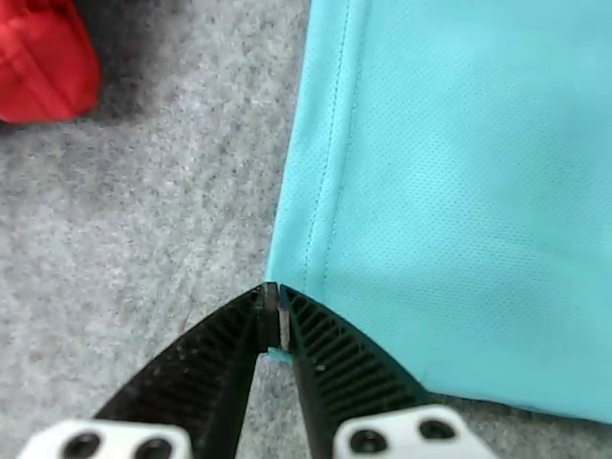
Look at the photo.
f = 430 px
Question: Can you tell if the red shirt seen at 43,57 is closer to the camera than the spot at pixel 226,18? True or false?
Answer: True

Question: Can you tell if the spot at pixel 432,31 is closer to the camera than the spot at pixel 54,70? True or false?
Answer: False

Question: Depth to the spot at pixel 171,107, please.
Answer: 0.149 m

